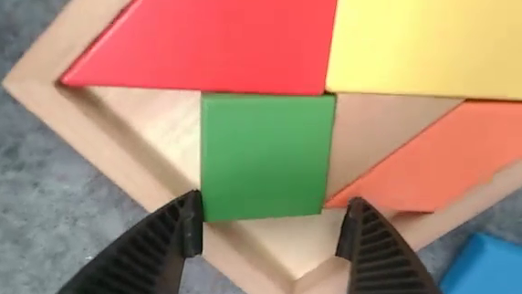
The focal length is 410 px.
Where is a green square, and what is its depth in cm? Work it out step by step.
Position in the image: (267, 155)
Edge pixels: (201, 157), (328, 157)
Apparent span = 328 - 201 = 127 px
Actual span ≈ 3.7 cm
Distance from the camera = focal length · actual span / apparent span = 410 · 3.7 / 127 = 11.9 cm
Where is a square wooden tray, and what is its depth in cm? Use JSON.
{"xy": [76, 118], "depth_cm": 11.6}
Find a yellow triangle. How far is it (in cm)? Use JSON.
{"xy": [431, 12], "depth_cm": 10.4}
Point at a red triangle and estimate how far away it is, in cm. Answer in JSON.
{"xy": [239, 12], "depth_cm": 10.3}
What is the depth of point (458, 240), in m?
0.142
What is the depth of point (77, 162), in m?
0.129
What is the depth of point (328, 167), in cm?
12.2
